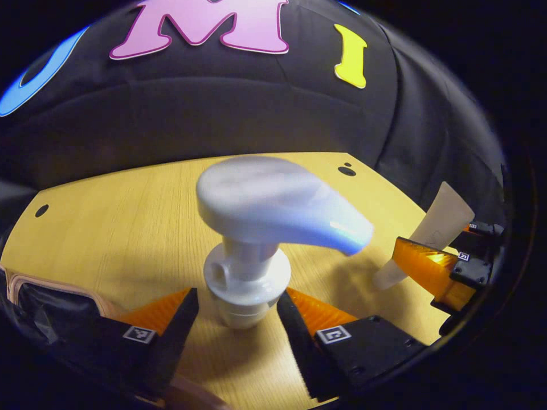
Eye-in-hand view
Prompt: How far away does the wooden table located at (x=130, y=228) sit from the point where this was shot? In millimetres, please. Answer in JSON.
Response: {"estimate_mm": 235}

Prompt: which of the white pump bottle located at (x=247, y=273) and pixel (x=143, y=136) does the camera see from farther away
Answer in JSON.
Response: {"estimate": "pixel (x=143, y=136)"}

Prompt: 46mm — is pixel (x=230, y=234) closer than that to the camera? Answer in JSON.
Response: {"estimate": false}

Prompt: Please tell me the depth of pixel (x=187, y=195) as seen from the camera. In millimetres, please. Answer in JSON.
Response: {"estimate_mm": 328}

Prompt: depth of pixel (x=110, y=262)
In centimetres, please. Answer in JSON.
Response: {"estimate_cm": 17.2}

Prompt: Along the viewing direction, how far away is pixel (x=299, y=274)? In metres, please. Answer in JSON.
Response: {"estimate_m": 0.228}

